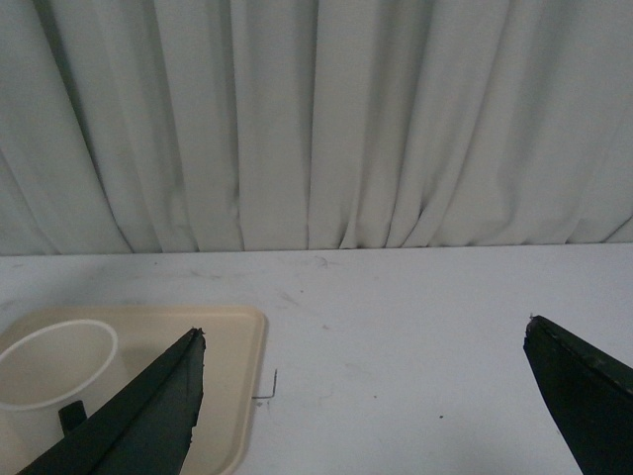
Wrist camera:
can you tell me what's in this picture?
a cup sits on a beige tray at the left of a table, with a curtain hanging behind it and dark gripper fingers at the edges.

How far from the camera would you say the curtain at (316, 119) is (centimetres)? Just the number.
48.2

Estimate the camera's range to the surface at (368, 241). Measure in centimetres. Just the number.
62.2

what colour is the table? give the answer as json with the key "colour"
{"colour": "white"}

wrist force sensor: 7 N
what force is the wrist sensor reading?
the wrist force sensor reads 7 N.

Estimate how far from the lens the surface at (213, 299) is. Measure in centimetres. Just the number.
52.9

